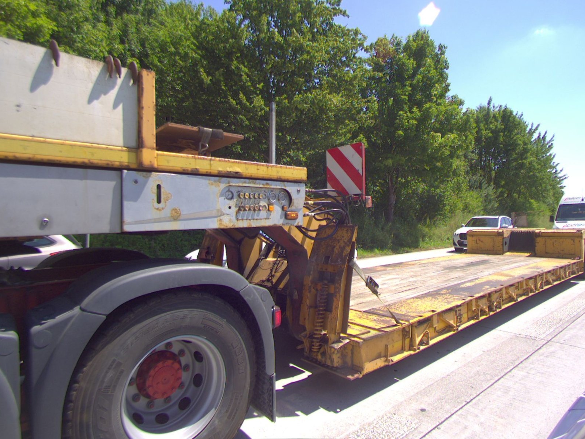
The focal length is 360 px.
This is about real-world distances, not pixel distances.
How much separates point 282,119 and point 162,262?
186 centimetres

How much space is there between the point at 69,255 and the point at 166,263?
89cm

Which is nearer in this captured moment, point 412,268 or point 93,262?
point 93,262

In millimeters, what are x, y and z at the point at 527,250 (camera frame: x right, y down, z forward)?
(6333, 795, 9643)

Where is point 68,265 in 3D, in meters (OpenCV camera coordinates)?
(-1.87, 0.36, 3.09)

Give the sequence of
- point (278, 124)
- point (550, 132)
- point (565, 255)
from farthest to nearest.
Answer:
point (550, 132) → point (565, 255) → point (278, 124)

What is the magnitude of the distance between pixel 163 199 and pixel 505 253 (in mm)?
9635

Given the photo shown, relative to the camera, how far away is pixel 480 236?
1018cm

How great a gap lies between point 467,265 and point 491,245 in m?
3.56

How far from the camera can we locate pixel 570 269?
751 cm

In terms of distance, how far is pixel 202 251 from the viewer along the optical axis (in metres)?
4.75

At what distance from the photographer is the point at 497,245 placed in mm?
9851

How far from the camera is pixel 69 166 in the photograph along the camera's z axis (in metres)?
3.77

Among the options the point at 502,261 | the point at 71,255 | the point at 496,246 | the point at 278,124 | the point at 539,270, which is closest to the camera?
the point at 278,124

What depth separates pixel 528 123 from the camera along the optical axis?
38202 mm

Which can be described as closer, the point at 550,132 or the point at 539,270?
the point at 539,270

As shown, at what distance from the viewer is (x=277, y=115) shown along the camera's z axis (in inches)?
119

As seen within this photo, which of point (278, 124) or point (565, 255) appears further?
point (565, 255)

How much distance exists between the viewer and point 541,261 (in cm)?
741

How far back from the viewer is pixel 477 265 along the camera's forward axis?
703cm

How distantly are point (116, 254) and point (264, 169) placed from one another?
1.97m

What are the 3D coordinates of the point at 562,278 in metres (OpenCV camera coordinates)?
(5.36, 1.12, 7.10)

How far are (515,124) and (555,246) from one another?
103ft
